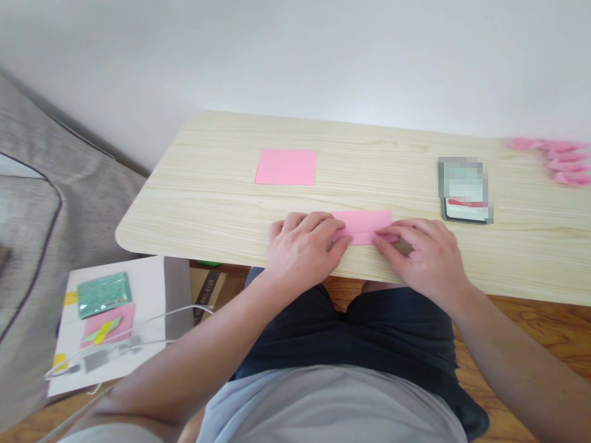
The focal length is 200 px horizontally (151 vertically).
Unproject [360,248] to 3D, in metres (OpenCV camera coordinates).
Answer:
(0.098, 0.054, 0.284)

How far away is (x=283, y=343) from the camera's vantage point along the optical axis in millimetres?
319

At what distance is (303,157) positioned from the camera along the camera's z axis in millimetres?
371

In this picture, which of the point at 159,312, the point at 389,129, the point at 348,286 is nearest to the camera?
the point at 389,129

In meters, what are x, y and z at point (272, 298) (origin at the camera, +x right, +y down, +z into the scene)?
(-0.026, 0.118, 0.228)

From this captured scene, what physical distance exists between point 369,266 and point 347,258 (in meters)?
0.035

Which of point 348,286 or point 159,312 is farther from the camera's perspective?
point 348,286

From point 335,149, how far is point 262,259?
303 mm

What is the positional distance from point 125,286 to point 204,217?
1.452 ft

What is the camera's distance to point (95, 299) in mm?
545

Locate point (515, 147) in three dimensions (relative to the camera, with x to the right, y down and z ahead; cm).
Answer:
(42.4, -19.0, 33.7)

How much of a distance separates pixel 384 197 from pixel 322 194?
0.351 ft

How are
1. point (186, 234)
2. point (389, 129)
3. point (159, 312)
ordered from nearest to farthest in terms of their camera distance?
point (186, 234)
point (389, 129)
point (159, 312)

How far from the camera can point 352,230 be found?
304 millimetres

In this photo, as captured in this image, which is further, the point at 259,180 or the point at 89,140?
the point at 89,140

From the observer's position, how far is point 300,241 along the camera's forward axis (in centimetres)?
23.9

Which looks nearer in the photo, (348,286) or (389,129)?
(389,129)

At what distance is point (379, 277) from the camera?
0.265 meters

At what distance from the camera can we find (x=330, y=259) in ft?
0.804

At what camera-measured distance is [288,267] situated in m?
0.233

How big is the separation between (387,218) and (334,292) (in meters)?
0.742

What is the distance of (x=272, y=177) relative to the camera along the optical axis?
0.349m

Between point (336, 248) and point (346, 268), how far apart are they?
43mm
